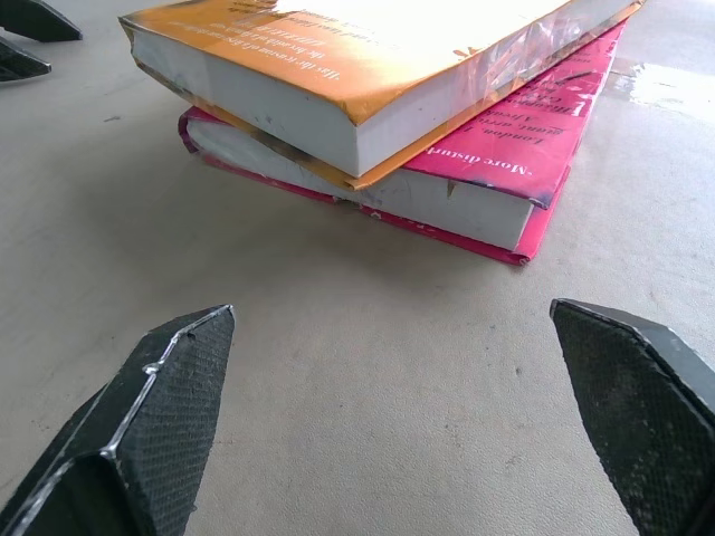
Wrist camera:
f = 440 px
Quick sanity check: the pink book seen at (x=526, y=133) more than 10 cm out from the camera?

yep

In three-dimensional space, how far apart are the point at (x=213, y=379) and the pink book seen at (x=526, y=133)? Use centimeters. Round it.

14 cm

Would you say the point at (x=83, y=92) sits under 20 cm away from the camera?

nope

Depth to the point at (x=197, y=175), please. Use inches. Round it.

8 in

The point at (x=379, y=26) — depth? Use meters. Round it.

0.17 m

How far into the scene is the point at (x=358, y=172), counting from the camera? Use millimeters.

141 mm

